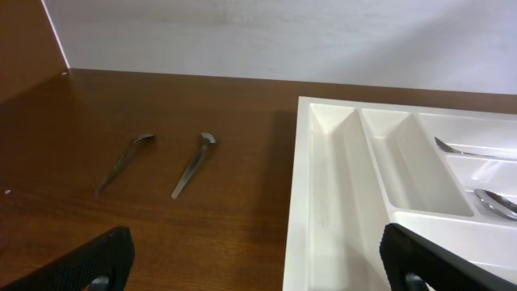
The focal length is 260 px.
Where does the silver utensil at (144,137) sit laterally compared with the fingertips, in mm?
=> 184 mm to the left or so.
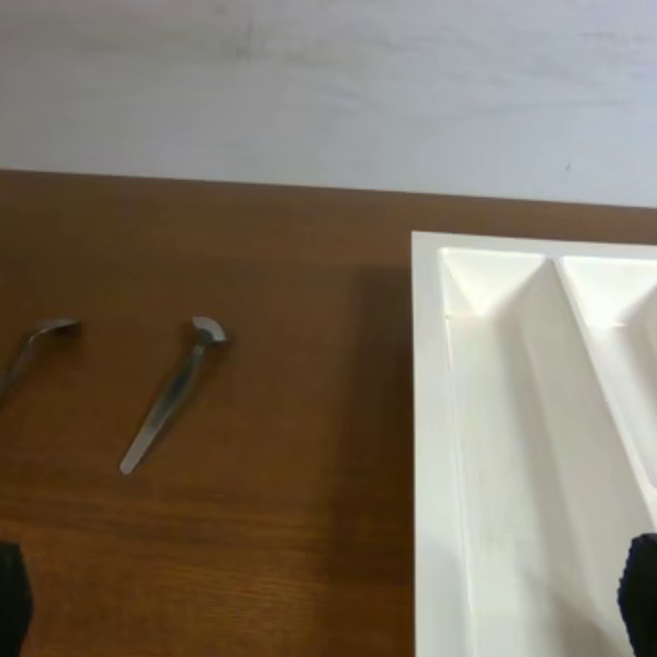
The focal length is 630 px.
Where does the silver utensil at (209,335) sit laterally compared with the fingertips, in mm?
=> 80 mm to the left or so.
